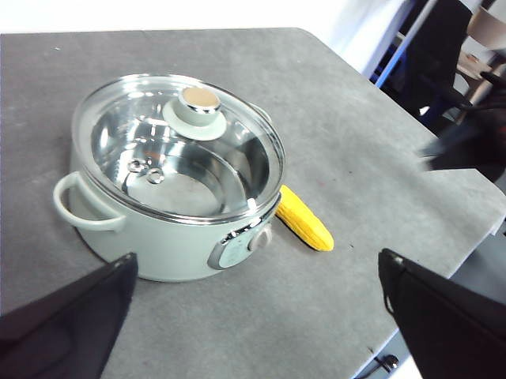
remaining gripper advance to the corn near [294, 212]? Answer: 0.376 m
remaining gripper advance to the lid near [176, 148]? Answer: 0.389 m
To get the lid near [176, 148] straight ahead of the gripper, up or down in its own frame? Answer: down
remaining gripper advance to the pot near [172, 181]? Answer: 0.379 m
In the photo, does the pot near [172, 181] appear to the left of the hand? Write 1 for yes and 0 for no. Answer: 1
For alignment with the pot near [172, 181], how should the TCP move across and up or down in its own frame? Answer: left by 0.125 m / down by 0.100 m
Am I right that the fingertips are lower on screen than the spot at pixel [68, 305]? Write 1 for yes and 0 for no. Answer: 0
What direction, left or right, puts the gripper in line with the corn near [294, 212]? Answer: right
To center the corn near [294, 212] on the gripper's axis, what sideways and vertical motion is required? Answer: right by 0.054 m / down by 0.148 m
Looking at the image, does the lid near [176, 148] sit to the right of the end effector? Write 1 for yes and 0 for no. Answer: 0
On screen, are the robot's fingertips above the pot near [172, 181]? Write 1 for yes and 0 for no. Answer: 0
